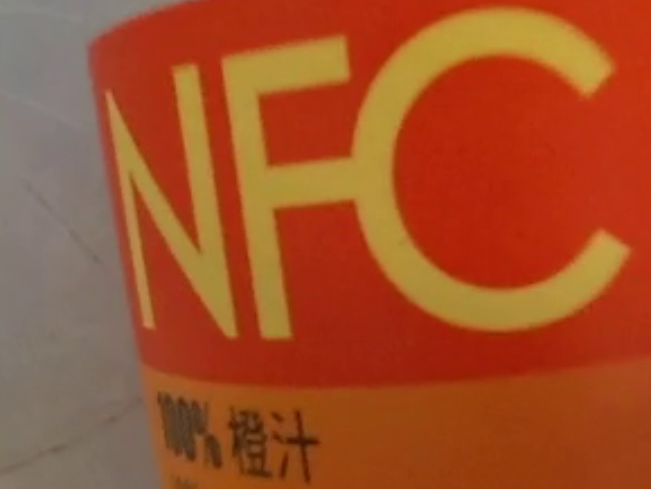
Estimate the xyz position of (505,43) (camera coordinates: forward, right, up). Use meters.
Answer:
(0.050, 0.010, 0.011)

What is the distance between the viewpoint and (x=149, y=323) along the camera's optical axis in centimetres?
6.6

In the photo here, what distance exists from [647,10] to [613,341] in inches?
0.77

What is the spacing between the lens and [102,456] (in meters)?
0.103

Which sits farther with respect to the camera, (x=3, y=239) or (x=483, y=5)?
(x=3, y=239)

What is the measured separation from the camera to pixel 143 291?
66mm

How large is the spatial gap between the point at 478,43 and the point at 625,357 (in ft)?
0.067

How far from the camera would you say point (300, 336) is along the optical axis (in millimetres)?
55

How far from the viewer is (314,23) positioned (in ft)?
0.173

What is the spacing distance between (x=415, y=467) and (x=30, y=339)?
61mm

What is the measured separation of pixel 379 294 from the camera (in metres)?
0.053

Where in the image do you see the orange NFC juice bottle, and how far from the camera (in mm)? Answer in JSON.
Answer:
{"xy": [485, 372], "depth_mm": 52}

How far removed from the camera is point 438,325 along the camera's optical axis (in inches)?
2.05

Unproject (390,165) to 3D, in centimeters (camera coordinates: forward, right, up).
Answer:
(5.2, 0.4, 0.5)

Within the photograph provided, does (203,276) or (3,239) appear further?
(3,239)

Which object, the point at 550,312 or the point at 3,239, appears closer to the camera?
the point at 550,312

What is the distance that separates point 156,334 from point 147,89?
17 mm

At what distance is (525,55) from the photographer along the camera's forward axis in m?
0.050
